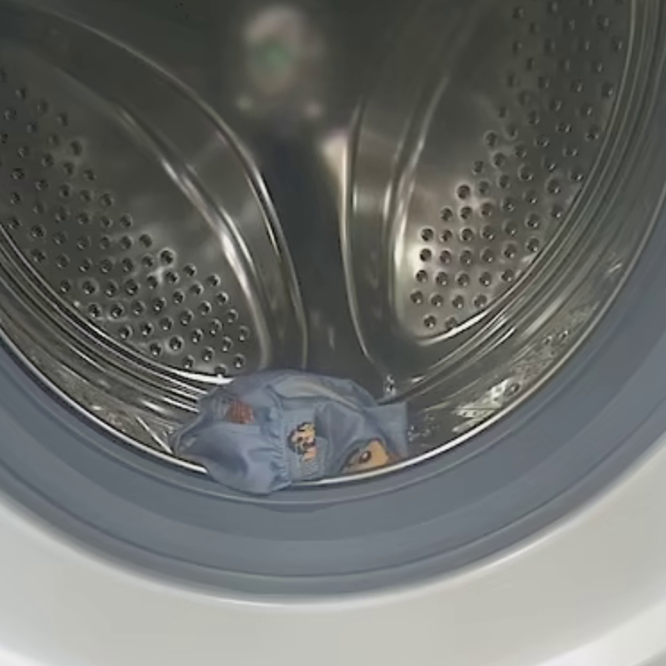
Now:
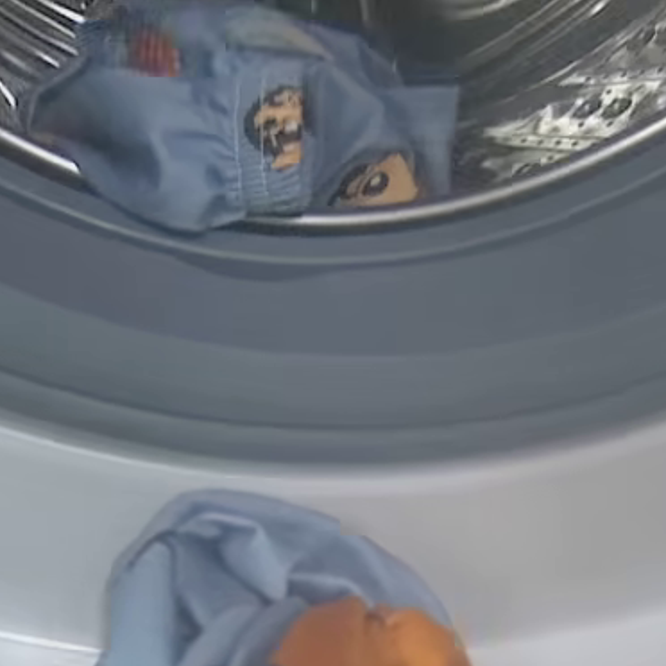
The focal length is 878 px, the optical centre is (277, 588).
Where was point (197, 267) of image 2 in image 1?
[268, 508]
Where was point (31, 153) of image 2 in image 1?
[178, 463]
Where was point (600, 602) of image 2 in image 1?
[505, 665]
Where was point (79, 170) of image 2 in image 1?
[205, 470]
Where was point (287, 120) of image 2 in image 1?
[307, 437]
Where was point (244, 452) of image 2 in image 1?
[296, 591]
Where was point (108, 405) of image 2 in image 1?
[229, 572]
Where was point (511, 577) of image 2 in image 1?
[449, 653]
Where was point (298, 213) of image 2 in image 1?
[319, 478]
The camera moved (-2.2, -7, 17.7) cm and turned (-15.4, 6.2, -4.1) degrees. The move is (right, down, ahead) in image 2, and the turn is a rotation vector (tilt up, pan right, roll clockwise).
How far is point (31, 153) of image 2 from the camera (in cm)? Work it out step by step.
Match in image 1: (178, 463)
Lens distortion: too large to triangulate
Depth by eye ≈ 19.8 cm
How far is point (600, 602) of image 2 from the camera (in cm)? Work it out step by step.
Match in image 1: (505, 665)
Lens distortion: small
Corrected for the turn = (505, 665) rotated by (15.4, -6.2, 4.1) degrees = (410, 441)
Shift in x = 410 - 600 = -190 px
Pixels from centre = 410 - 277 = 133 px
Depth = (focal length × move right - pixels from centre × move ahead) / shift = (878 × (-2.2) - 133 × 17.7) / (-190) = (-1931.6 - 2354.1) / (-190) = -4285.7 / (-190) = 22.6 cm
